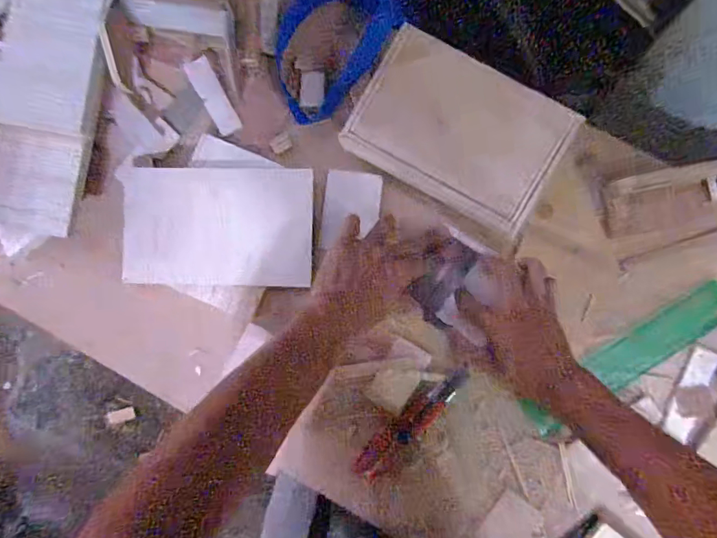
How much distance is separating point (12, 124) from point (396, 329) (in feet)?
1.577

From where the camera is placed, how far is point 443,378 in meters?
0.511

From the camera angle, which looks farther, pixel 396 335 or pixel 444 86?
pixel 396 335

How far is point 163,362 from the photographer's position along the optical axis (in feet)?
1.772

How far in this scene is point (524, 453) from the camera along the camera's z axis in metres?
0.509

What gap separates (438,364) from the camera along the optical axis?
51.0cm

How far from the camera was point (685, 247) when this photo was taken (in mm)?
490

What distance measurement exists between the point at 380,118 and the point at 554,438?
40.6 centimetres

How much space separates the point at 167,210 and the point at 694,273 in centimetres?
59.8

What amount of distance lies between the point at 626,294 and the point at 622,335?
4.6cm

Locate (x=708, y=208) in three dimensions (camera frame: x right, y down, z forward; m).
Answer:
(0.374, -0.065, 0.480)

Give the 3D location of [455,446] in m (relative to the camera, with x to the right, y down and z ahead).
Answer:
(0.113, 0.207, 0.514)

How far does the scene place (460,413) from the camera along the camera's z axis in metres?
0.511

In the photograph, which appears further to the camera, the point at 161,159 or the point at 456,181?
the point at 161,159

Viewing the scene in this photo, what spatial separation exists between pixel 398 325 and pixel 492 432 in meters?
0.164

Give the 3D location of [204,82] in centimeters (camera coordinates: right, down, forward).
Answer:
(-18.6, -22.4, 51.9)

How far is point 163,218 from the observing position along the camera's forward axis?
0.504 m

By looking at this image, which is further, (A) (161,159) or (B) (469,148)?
(A) (161,159)

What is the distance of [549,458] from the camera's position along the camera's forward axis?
1.658ft

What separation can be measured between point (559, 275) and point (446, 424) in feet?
0.709

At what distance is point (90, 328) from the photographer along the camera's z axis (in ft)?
1.741
